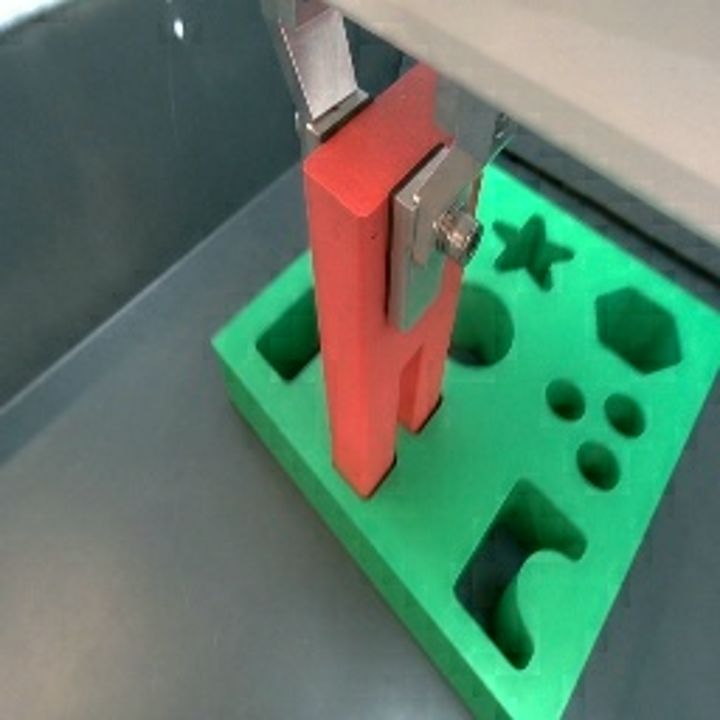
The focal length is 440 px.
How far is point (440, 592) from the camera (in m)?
0.204
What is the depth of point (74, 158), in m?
0.300
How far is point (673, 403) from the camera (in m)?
0.244
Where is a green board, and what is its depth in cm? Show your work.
Pixel: (504, 532)
Opposite edges: (350, 548), (681, 292)
Apparent span = √((681 - 350)² + (548 - 292)²) = 418 px
Physical span ≈ 24.3 cm
Depth = focal length × physical span / apparent span = 440 × 24.3 / 418 = 25.6 cm
